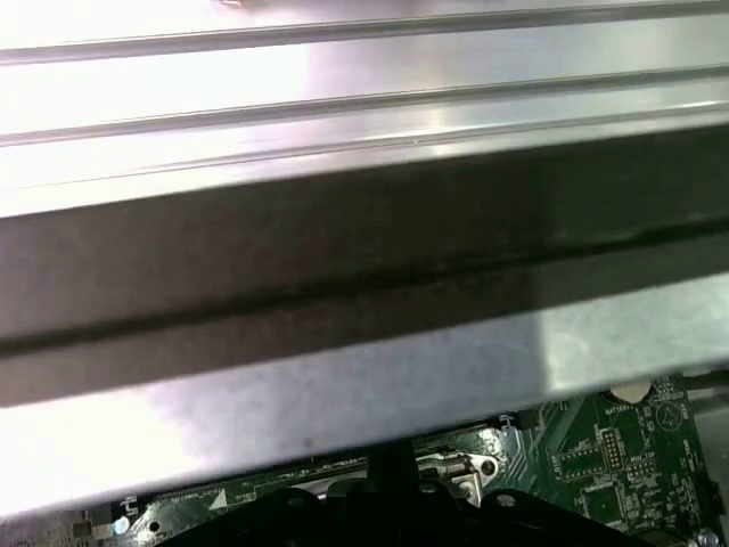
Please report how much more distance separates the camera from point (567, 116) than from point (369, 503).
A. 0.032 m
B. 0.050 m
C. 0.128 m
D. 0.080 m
C
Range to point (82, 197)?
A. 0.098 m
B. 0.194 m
B
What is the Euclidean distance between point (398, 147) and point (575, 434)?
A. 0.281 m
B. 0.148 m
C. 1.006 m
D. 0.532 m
B
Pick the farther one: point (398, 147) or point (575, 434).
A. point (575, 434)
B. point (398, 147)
B
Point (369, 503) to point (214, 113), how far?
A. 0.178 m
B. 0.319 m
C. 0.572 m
A
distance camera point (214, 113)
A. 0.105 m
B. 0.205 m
B
